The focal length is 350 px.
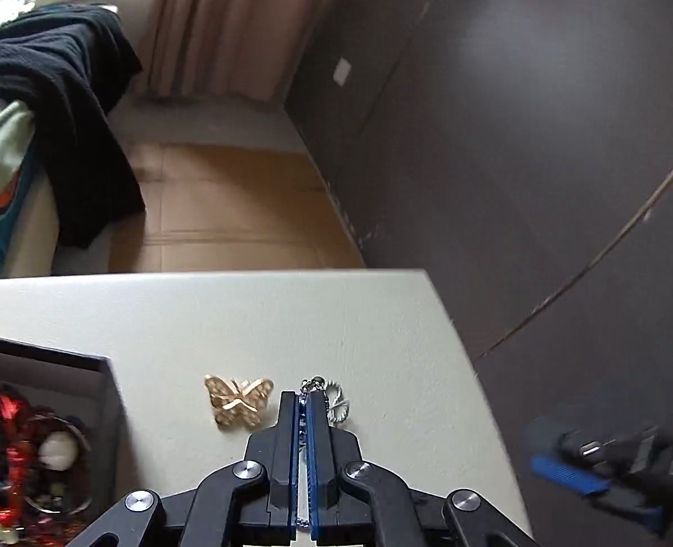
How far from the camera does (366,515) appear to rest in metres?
0.06

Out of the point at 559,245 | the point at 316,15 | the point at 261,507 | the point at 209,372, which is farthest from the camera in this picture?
the point at 316,15

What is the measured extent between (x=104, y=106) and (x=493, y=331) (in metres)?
1.12

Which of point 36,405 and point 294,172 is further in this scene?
point 294,172

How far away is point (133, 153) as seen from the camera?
943mm

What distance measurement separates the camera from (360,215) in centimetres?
102.3

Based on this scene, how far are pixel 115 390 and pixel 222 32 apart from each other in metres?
1.42

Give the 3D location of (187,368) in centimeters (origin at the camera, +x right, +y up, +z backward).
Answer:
(-8.9, -5.6, -18.8)

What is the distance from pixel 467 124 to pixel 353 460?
0.75 metres

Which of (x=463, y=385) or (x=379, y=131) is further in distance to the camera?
(x=379, y=131)

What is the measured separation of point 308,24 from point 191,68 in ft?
1.67

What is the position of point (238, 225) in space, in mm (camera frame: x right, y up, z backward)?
(-263, 134, -910)

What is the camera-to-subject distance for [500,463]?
0.23 m

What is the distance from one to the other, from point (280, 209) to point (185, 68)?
0.77 meters

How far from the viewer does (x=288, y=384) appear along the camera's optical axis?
0.21 m

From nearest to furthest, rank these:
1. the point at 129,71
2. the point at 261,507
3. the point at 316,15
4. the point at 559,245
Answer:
the point at 261,507
the point at 559,245
the point at 129,71
the point at 316,15

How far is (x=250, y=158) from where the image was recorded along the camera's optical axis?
1140 millimetres

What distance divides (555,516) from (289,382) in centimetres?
62.1

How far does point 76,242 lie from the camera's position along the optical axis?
630 mm

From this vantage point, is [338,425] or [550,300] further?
[550,300]

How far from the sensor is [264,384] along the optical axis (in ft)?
0.64

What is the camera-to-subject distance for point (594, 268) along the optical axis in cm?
44.7

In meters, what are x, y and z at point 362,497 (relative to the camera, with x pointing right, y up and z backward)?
(0.008, -0.052, -0.069)
